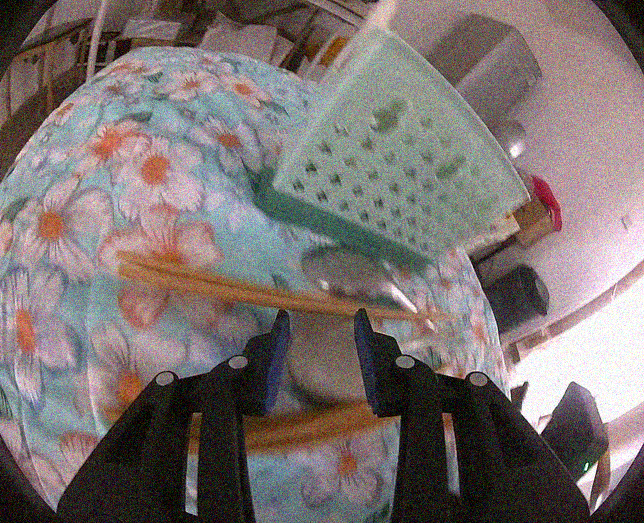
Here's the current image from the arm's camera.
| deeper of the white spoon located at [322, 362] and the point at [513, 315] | the point at [513, 315] |
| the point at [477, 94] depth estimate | 133.4 centimeters |
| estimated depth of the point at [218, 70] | 20.3 centimeters |
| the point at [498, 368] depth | 24.7 centimeters |
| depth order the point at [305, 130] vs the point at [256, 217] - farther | the point at [256, 217] |
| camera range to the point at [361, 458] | 10.9 centimeters |
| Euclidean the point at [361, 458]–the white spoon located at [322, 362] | 6.9 centimeters |
